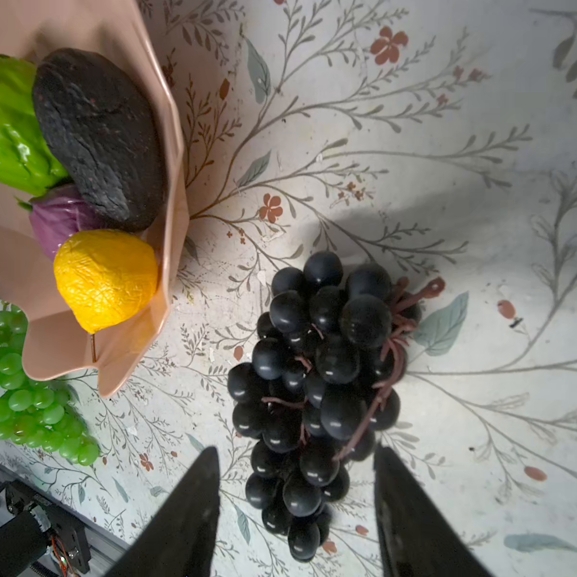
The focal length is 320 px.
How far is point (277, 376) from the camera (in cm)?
15.1
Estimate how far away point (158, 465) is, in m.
0.294
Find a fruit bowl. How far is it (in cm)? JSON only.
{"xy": [22, 29], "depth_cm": 20.3}
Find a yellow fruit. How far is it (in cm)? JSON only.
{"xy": [105, 267], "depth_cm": 17.1}
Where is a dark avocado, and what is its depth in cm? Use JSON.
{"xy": [95, 117], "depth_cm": 16.5}
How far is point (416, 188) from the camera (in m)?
0.146
